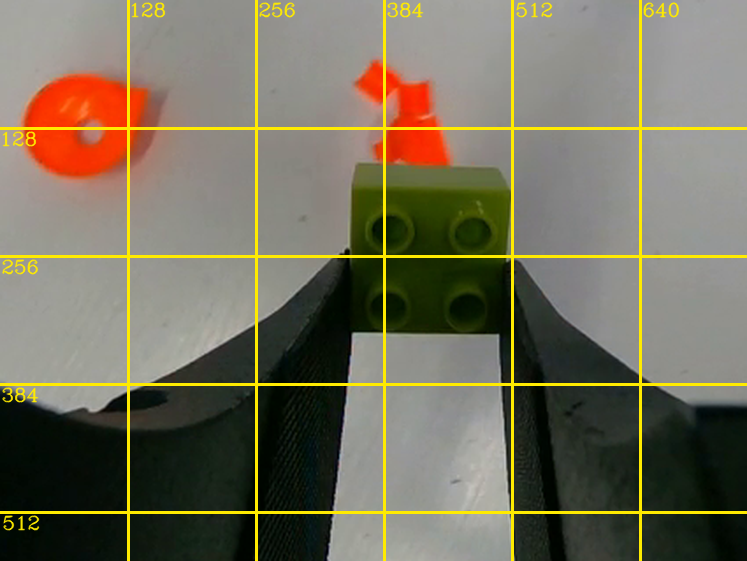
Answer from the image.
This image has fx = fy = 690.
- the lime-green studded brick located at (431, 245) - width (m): 0.031
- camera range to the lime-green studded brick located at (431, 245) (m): 0.138
